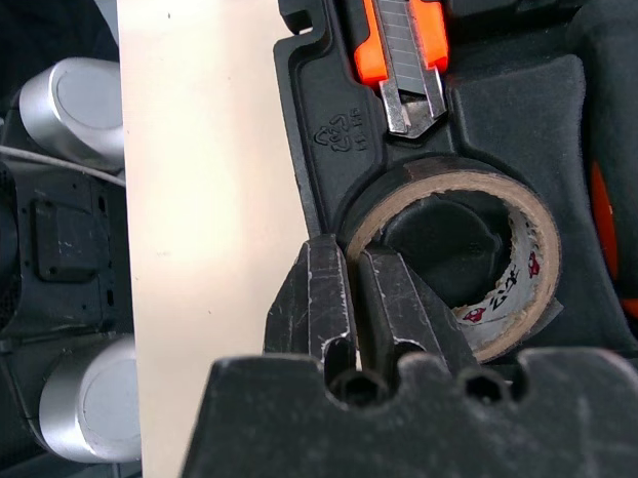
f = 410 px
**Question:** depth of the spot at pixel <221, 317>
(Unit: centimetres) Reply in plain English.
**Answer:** Measured from the camera, the spot at pixel <221, 317> is 14.4 centimetres away.

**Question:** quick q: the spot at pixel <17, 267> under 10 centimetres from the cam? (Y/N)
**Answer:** N.

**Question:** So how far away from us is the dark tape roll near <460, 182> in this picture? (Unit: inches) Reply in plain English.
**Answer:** Looking through the camera, the dark tape roll near <460, 182> is about 3.5 inches away.

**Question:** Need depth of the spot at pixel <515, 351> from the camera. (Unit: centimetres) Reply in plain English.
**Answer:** The range from the camera to the spot at pixel <515, 351> is 9.4 centimetres.

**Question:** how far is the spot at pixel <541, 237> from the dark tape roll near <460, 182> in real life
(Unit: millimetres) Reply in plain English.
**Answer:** As the crow flies, the dark tape roll near <460, 182> to the spot at pixel <541, 237> is 22 millimetres.

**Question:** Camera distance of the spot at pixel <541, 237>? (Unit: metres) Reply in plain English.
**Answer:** Measured from the camera, the spot at pixel <541, 237> is 0.088 metres away.

